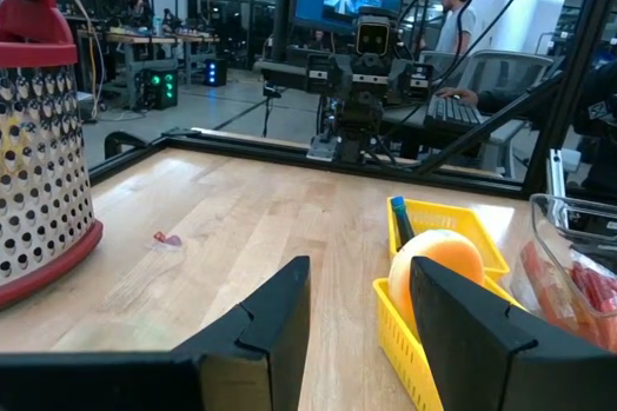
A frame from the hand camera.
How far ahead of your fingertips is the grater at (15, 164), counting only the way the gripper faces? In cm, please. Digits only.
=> 17.7
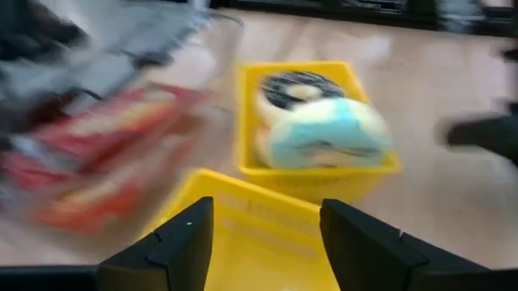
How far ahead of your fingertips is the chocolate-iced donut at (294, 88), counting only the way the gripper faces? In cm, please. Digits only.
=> 16.2
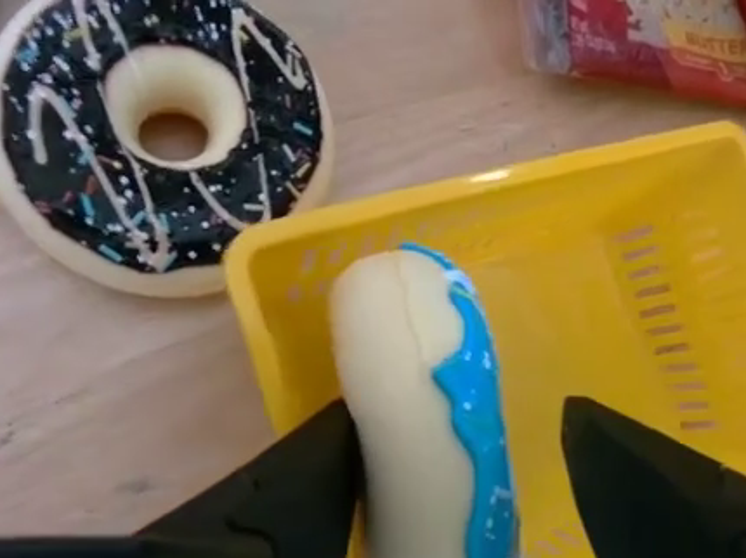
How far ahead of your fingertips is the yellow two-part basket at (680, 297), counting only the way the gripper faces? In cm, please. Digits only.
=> 8.1
